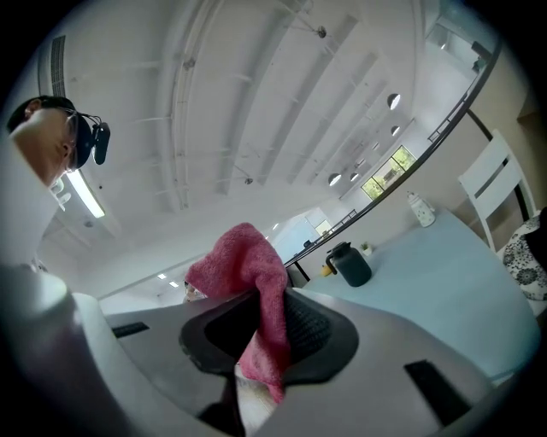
Query: Please determine whether point (224, 175) is closer to the camera than point (282, 177).
[A] No
[B] Yes
Result: B
Query: Please determine whether point (346, 147) is closer to the camera than point (304, 264).
[A] No
[B] Yes
Result: A
Query: Please determine whether point (300, 172) is closer to the camera than point (309, 131).
[A] No
[B] Yes
Result: A
Query: Distance of point (304, 264) relative to point (282, 177)?
[A] 8.4 feet
[B] 21.2 feet
[C] 13.4 feet
Result: C
Query: Tell me the distance from the viewpoint to point (378, 126).
[A] 18.4 feet
[B] 28.2 feet
[C] 12.1 feet
Result: C
Query: Length of the straight line joining point (378, 126) and point (224, 175)?
[A] 31.2 feet
[B] 20.6 feet
Result: B
